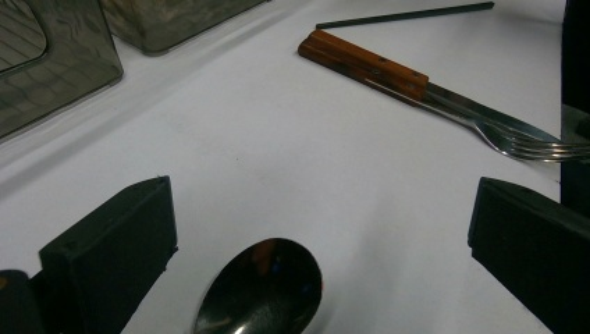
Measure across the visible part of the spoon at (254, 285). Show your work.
Physical span ≈ 4.1 cm
Edge pixels: (210, 285), (322, 285)
Span in pixels = 322 - 210 = 112 px
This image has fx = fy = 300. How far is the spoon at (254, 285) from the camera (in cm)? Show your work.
Distance from the camera = focal length · physical span / span in pixels = 300 · 4.1 / 112 = 11.0 cm
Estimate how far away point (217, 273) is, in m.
0.125
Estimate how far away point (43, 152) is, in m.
0.151
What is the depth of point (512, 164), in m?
0.189
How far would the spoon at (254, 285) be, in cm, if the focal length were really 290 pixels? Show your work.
Distance from the camera = focal length · physical span / span in pixels = 290 · 4.1 / 112 = 10.6 cm
